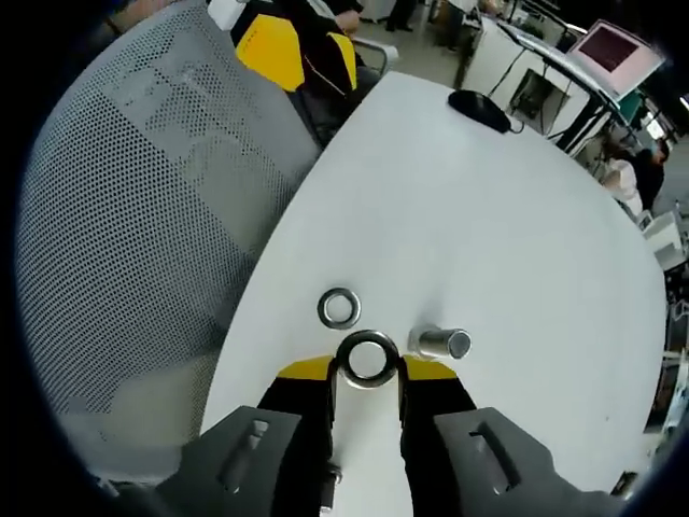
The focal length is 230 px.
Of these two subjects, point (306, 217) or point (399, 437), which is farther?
point (306, 217)

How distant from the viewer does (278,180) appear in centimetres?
21.8

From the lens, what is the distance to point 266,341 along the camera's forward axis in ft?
0.59

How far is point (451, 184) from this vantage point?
23.5 centimetres

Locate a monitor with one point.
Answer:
(612, 50)

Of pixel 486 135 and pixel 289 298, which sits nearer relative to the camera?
pixel 289 298

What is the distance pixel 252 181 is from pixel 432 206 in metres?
0.18

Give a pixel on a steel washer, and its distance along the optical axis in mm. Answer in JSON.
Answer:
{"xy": [367, 355], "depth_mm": 178}

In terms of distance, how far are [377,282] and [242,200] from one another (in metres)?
0.15

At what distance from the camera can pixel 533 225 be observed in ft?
0.73

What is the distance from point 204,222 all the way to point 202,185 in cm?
3.2

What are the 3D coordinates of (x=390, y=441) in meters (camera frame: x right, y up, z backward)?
(0.029, -0.162, -0.152)

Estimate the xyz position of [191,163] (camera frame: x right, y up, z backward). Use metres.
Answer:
(-0.129, 0.074, -0.130)

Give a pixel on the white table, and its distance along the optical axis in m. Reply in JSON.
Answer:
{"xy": [506, 214], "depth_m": 0.226}

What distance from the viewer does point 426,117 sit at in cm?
27.4

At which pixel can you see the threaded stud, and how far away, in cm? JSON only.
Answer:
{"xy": [441, 343], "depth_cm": 12.6}

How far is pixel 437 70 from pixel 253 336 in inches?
111.62

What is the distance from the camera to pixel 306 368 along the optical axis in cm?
9.1

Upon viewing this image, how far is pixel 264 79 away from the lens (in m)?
0.15

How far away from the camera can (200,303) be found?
0.574 ft

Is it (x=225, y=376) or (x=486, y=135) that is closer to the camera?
(x=225, y=376)
